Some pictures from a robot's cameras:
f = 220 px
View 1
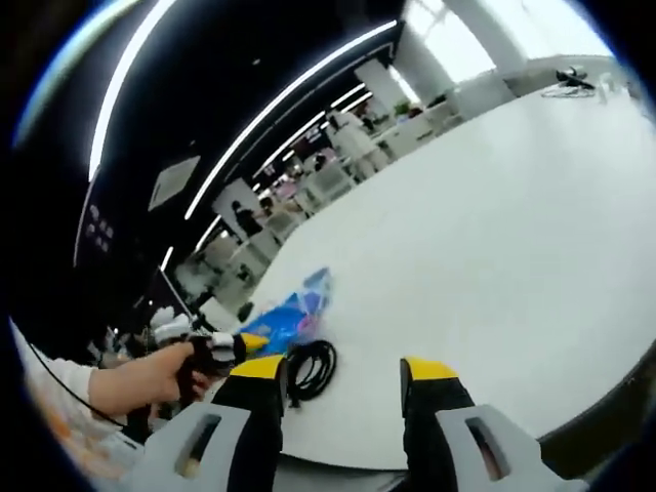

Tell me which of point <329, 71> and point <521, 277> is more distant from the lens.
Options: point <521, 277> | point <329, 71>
point <329, 71>
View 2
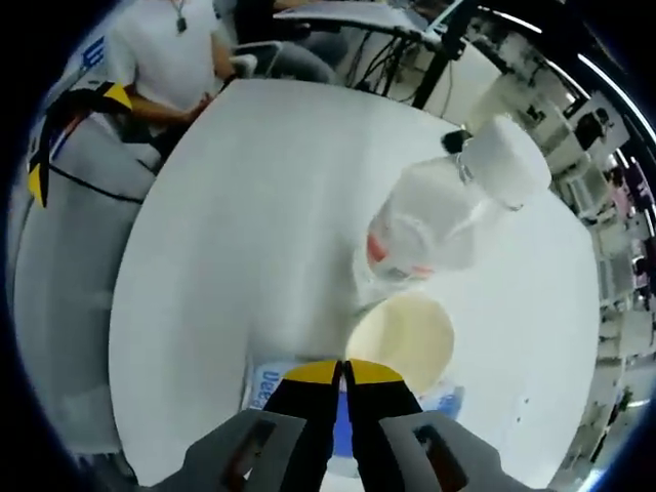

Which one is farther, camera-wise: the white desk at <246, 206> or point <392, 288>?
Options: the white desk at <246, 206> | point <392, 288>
the white desk at <246, 206>
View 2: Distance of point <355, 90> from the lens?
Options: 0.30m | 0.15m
0.30m
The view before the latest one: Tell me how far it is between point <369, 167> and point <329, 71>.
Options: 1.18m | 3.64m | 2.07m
3.64m
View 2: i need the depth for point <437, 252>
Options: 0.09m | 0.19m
0.09m
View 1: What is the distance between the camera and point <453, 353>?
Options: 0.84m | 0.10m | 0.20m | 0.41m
0.20m
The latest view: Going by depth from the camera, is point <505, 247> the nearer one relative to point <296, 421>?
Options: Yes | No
No
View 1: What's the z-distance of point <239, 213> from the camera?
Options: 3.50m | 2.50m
3.50m
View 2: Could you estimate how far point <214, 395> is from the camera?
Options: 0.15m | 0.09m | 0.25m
0.15m
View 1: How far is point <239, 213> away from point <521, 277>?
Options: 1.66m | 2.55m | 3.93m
3.93m
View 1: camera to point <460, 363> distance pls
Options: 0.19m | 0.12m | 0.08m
0.19m
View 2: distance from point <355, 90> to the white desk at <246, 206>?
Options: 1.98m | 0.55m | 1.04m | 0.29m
0.29m
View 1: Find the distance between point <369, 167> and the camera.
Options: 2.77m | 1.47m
2.77m
